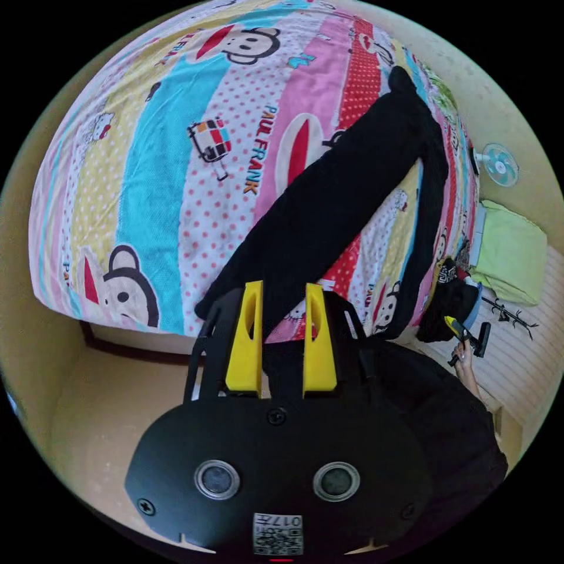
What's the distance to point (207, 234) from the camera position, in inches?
Roughly 7.1 inches.

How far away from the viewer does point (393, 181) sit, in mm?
The camera is 248 millimeters from point (393, 181).

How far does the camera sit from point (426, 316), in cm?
51.3 centimeters, roughly.

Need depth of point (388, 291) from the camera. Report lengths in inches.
14.1 inches or so.

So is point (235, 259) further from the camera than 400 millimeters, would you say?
No.

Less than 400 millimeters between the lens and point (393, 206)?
Yes.

